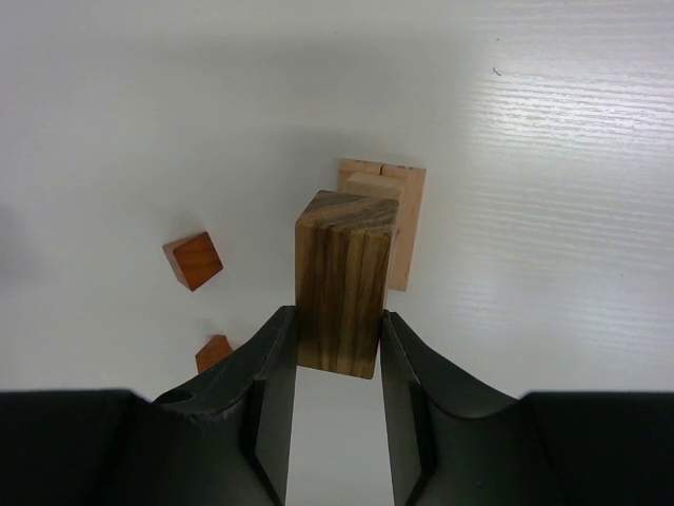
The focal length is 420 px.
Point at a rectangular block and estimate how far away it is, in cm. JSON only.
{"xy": [342, 229], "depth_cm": 12.4}
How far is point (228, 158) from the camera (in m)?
0.270
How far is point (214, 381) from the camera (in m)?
0.082
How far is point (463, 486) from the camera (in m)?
0.054
